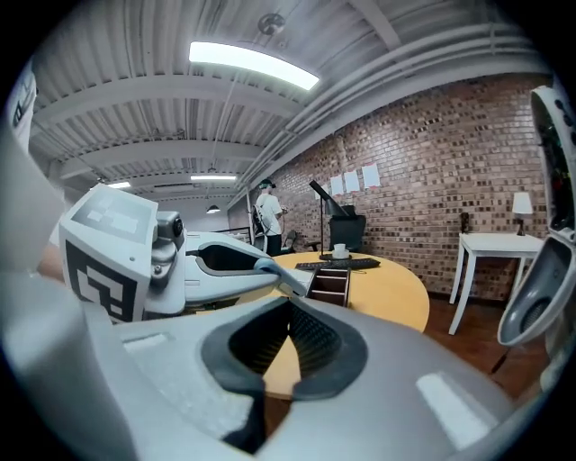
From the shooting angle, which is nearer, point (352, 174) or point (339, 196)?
point (352, 174)

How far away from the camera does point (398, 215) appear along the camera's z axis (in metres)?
1.378

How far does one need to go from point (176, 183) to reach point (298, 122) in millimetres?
4335

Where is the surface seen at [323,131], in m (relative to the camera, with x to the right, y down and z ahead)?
(0.589, -1.705, 2.065)

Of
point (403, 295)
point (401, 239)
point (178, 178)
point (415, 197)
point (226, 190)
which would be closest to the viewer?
point (403, 295)

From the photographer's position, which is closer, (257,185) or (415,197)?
(415,197)

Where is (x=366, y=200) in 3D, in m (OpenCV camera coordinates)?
(1.046, -0.387, 1.694)

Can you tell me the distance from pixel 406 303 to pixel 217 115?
10.373 feet

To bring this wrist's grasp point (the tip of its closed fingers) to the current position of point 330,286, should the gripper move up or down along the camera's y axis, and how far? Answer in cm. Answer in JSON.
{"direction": "down", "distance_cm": 11.1}

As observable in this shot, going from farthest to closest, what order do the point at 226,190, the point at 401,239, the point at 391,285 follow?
1. the point at 226,190
2. the point at 401,239
3. the point at 391,285

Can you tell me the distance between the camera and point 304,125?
6.395 ft

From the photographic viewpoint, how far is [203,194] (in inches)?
184.48

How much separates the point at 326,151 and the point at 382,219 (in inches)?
56.64

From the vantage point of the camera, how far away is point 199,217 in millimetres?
4662

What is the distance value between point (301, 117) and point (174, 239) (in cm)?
238.8

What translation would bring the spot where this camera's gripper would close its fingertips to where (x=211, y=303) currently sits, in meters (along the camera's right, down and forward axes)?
(-0.056, 0.008, -0.013)

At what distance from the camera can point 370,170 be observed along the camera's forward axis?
158.5cm

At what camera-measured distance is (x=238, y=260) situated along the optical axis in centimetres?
15.8

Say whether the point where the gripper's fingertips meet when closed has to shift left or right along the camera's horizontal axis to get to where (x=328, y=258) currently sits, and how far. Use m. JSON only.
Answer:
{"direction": "right", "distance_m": 0.254}

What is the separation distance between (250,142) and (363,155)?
2582 millimetres

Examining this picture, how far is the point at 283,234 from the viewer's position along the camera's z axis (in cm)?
350.1

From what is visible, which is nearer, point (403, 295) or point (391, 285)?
point (403, 295)

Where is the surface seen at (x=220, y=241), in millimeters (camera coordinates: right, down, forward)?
(-84, 16, 152)

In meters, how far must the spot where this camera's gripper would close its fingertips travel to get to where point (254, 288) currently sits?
0.034

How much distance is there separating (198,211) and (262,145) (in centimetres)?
352.3

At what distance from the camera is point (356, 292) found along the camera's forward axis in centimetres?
44.0

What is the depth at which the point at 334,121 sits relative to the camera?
1842mm
